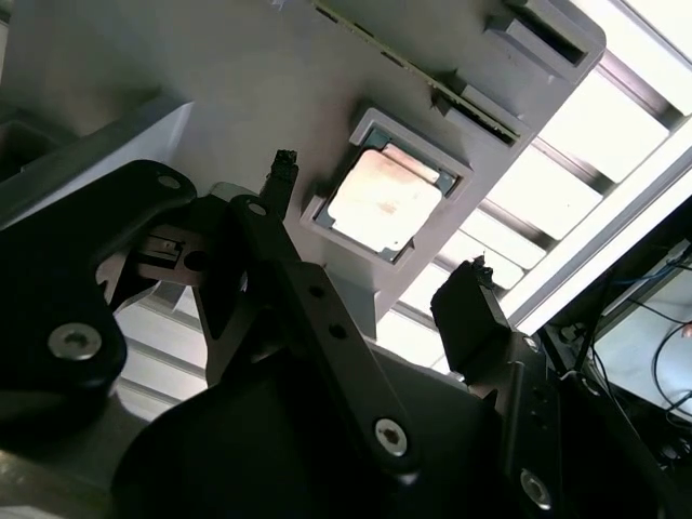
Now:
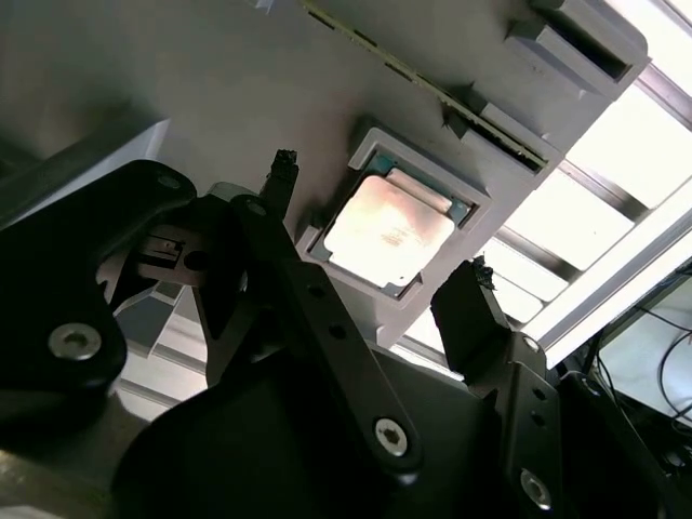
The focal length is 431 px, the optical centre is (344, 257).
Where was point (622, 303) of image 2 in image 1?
[595, 271]
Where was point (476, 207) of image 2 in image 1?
[460, 178]
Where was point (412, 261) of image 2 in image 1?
[405, 227]
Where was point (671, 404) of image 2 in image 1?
[666, 397]
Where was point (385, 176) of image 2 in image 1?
[381, 151]
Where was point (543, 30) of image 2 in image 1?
[512, 23]
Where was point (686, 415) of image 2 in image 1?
[680, 407]
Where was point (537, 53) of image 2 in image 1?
[511, 43]
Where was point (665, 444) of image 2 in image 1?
[661, 438]
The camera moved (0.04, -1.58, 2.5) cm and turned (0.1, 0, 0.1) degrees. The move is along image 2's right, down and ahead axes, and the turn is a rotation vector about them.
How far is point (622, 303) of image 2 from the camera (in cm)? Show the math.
In image 1: (595, 271)
Lens distortion: small
Corrected for the turn = (595, 271) rotated by (-0.1, 0, -0.1) degrees = (595, 271)
Disparity in y = 271 - 303 = -32 px
Pixels from centre = 271 - 257 = 14 px
Depth = (focal length * move down - pixels from centre * move ahead) / disparity = (431 * (-1.58) - 14 * 2.5) / (-32) = (-680.98 - 35) / (-32) = -715.98 / (-32) = 22.4 cm
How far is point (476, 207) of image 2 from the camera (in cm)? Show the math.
In image 1: (460, 178)
Lens distortion: small
Corrected for the turn = (460, 178) rotated by (-0.1, 0, -0.1) degrees = (460, 179)
Disparity in y = 179 - 207 = -28 px
Pixels from centre = 179 - 257 = -78 px
Depth = (focal length * move down - pixels from centre * move ahead) / disparity = (431 * (-1.58) - (-78) * 2.5) / (-28) = (-680.98 - (-195)) / (-28) = -485.98 / (-28) = 17.4 cm
